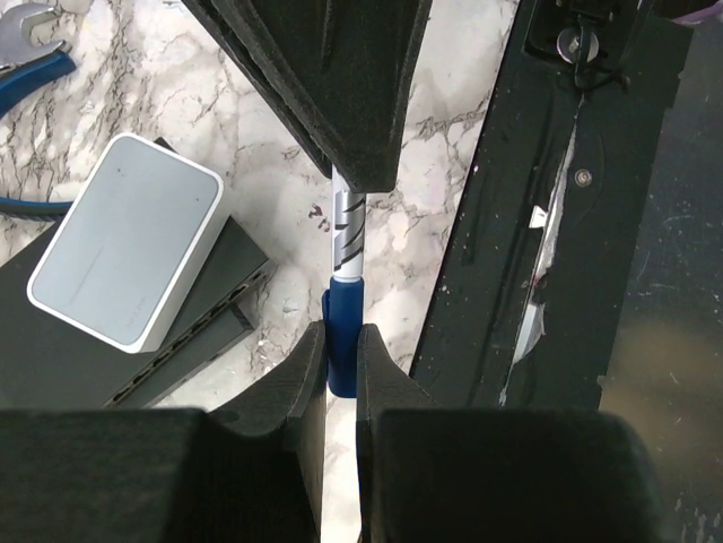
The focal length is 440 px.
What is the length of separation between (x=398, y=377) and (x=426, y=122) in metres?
0.258

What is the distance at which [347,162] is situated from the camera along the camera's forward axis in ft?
0.377

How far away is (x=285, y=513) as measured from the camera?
0.205 ft

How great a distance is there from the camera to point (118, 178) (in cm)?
23.3

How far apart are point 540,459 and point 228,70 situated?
349mm

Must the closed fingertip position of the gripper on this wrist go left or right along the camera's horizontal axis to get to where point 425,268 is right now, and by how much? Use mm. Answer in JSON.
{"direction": "right", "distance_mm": 48}

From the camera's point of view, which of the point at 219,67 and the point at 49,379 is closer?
the point at 49,379

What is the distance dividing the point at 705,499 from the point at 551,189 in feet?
0.736

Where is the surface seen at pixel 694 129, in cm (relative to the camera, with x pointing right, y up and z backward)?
(23.5, 10.5, -31.3)

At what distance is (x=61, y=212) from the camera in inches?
11.39

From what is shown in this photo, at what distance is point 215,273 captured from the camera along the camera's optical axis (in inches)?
9.80

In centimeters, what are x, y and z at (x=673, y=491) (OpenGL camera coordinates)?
(20.0, -13.9, -28.3)

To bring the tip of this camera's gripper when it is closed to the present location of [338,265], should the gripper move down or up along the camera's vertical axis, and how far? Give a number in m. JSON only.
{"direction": "up", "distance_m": 0.022}

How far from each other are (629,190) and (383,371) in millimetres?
287

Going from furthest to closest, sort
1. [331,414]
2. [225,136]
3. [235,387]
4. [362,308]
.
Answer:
1. [225,136]
2. [235,387]
3. [362,308]
4. [331,414]

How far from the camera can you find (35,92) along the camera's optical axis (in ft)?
1.037

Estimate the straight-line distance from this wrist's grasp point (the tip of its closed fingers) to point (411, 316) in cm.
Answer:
15.4

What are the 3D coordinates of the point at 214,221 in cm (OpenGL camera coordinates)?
(-8.1, 3.0, -23.7)

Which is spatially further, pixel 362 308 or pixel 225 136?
pixel 225 136

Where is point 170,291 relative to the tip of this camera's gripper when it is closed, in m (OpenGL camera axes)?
(-0.093, 0.011, -0.077)

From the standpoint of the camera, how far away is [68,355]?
24.5cm

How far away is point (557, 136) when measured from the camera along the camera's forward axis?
12.35 inches

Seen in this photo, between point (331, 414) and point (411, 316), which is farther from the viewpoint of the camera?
point (411, 316)

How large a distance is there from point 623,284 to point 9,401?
38.4 cm

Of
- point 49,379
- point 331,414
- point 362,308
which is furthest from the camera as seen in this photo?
point 49,379

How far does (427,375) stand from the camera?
294 millimetres
